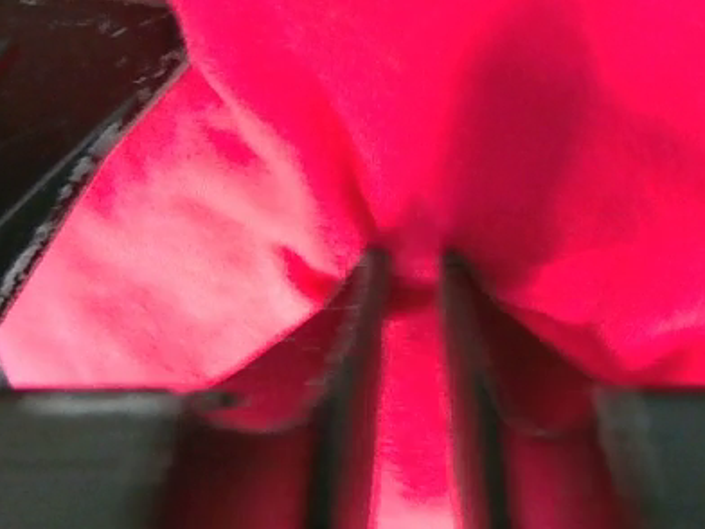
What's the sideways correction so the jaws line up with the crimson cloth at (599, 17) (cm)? 3.1 centimetres to the right or so.
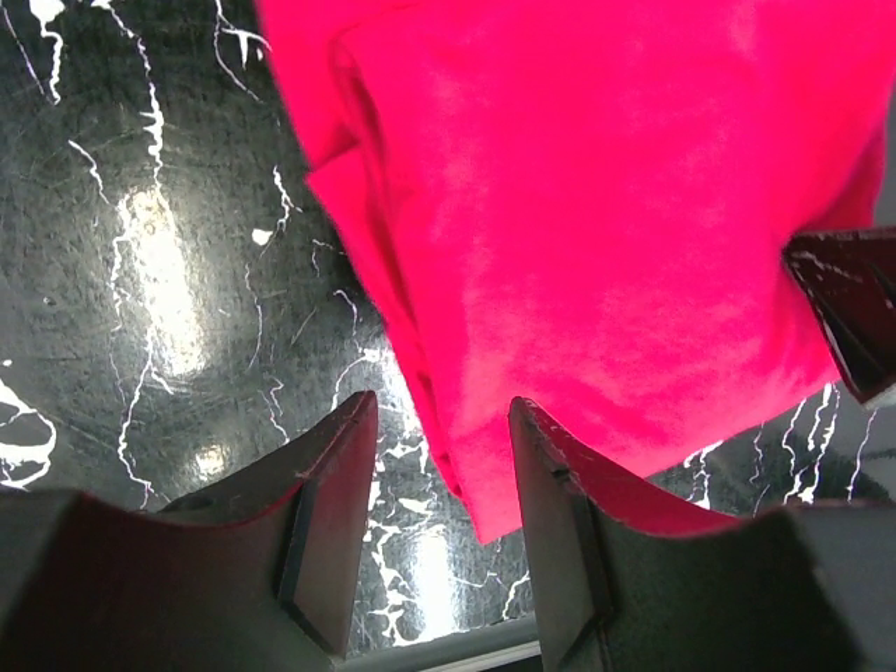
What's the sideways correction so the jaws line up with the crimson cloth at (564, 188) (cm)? 3.8 centimetres to the right or so.
